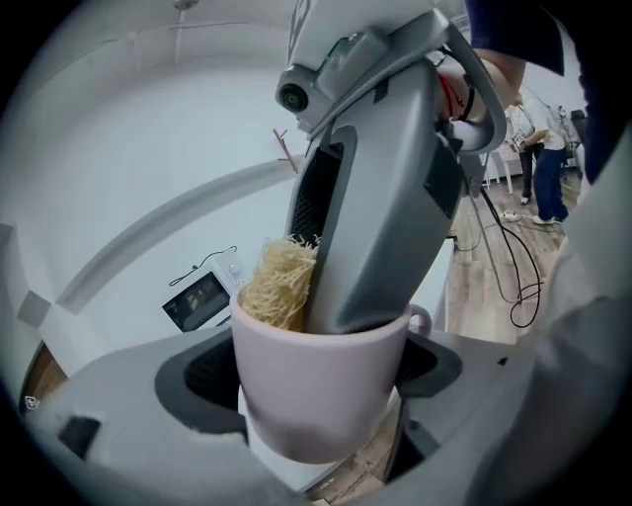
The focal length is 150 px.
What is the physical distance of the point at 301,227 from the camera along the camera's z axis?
107 mm

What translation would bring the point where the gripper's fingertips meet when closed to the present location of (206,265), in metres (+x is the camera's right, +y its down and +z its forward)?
(-0.449, 0.003, 0.412)

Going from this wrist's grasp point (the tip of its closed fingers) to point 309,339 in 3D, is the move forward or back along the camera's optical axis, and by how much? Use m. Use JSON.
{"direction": "back", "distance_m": 0.079}

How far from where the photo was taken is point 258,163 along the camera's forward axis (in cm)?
100.7

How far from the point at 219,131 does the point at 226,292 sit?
118.0cm

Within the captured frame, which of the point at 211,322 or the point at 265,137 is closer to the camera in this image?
the point at 211,322

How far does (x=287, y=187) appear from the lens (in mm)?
1292

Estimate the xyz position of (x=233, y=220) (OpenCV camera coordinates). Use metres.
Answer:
(-0.620, -0.230, 1.024)

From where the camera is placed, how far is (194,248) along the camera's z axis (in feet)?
2.818

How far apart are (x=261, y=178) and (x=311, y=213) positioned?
1.292m

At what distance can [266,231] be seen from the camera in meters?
1.164

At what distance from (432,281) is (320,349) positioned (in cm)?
33.2

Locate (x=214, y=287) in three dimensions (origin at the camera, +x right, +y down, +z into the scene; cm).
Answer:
(-41.6, 14.7, 53.5)

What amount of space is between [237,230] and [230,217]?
0.364ft

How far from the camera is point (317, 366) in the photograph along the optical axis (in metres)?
0.031

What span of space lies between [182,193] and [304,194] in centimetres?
108.9

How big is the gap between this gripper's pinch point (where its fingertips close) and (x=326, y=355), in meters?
0.084

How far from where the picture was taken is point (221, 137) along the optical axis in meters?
0.849

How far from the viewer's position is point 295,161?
1.274m

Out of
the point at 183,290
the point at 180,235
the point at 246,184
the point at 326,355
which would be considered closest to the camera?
the point at 326,355

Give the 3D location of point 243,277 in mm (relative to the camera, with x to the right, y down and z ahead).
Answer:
(-313, 111, 600)

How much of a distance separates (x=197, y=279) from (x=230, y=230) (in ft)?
1.955

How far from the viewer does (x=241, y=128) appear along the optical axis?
0.932 m

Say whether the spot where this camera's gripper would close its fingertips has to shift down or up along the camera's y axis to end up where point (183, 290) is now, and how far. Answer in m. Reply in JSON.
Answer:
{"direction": "down", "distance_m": 0.100}

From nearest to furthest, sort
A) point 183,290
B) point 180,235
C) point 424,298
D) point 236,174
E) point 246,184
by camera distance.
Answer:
point 424,298
point 183,290
point 180,235
point 236,174
point 246,184

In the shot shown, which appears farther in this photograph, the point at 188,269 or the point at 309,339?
the point at 188,269

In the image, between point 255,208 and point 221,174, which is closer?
point 221,174
